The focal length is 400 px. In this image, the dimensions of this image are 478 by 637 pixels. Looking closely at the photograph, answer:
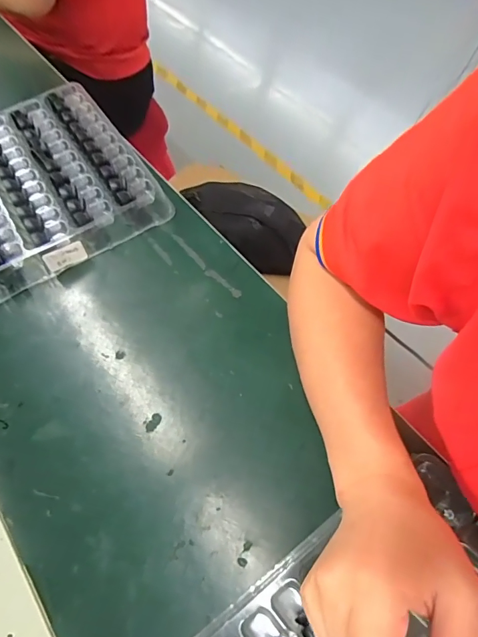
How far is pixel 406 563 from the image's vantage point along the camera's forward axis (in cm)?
14.7

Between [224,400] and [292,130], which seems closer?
[224,400]

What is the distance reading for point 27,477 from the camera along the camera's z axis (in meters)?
0.312

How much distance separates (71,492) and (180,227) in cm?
28.9

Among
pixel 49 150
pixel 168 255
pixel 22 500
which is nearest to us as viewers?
pixel 22 500

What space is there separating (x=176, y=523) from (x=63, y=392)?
0.528ft

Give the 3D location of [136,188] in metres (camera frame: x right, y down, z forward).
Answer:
(-0.107, -0.127, 0.463)

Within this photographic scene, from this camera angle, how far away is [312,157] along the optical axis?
205.3 cm

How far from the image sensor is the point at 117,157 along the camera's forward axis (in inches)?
19.58

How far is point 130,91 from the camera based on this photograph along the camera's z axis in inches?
43.82

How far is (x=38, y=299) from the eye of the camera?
0.425 metres

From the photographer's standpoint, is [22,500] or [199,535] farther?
[22,500]

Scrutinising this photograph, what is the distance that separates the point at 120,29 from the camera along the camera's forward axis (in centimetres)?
100.0

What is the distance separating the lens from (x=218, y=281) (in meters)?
0.408

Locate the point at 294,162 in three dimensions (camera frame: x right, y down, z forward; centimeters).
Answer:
(26.8, -69.8, 210.0)

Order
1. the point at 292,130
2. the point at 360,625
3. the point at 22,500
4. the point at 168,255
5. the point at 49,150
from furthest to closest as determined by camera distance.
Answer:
the point at 292,130 → the point at 49,150 → the point at 168,255 → the point at 22,500 → the point at 360,625

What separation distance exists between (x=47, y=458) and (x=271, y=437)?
0.188 meters

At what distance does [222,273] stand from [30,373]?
0.204 meters

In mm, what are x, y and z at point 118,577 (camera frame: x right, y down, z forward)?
(-89, 190, 262)

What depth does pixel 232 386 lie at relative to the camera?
1.105 feet

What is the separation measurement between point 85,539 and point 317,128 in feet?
6.641

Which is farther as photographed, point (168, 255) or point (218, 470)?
point (168, 255)

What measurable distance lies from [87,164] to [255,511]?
0.417 metres
